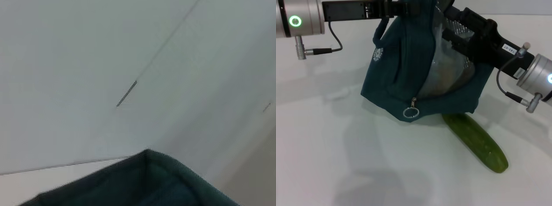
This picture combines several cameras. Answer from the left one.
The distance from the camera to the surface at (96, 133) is 71.5 centimetres.
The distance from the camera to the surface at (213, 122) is 111.3 centimetres.
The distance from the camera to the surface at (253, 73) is 106.8 centimetres.
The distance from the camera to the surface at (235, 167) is 171.9 centimetres.
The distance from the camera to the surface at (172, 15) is 61.8 centimetres.
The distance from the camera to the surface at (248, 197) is 177.6 centimetres.
